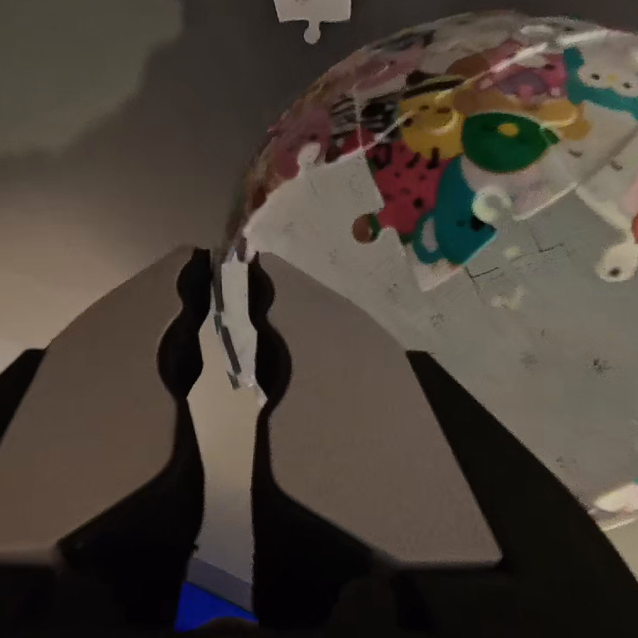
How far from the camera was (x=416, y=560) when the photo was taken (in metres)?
0.066

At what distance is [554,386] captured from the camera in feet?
0.335

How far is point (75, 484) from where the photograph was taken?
67 millimetres

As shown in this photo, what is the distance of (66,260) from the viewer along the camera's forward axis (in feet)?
0.877

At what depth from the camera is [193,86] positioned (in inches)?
8.23

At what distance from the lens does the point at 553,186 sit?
0.092 m

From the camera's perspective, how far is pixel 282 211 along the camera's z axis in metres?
0.110

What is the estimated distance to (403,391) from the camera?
0.090m
